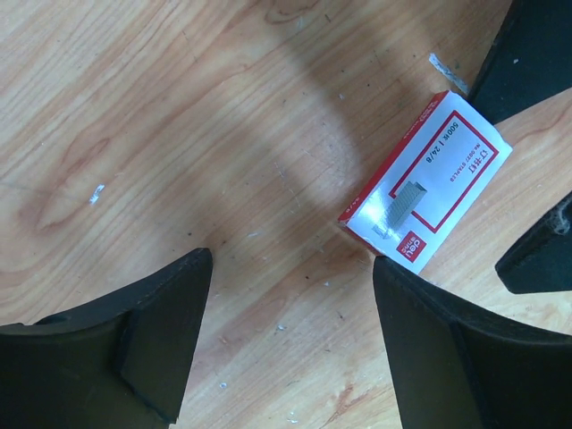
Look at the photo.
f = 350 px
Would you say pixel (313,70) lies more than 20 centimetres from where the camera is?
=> No
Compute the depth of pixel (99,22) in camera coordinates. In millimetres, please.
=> Maybe 131 millimetres.
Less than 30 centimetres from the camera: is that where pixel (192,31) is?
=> Yes
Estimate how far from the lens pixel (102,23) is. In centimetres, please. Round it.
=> 13 centimetres from the camera.
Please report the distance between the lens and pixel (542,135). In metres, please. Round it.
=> It's roughly 0.16 metres from the lens.
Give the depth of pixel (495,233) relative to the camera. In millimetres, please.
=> Around 162 millimetres.
